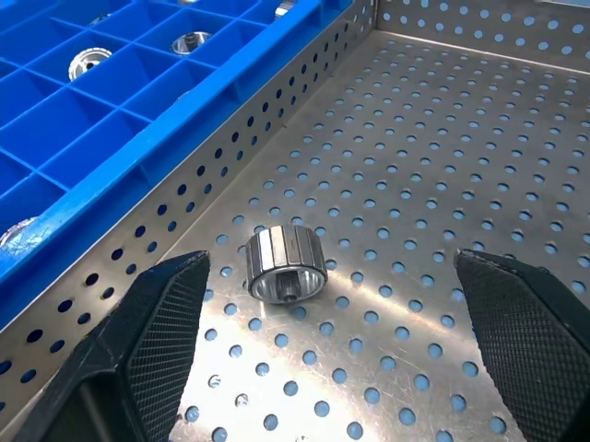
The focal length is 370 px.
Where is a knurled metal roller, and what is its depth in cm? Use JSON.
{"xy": [298, 264], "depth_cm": 16.9}
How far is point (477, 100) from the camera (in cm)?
28.6
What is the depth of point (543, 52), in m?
0.296
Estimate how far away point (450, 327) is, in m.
0.185
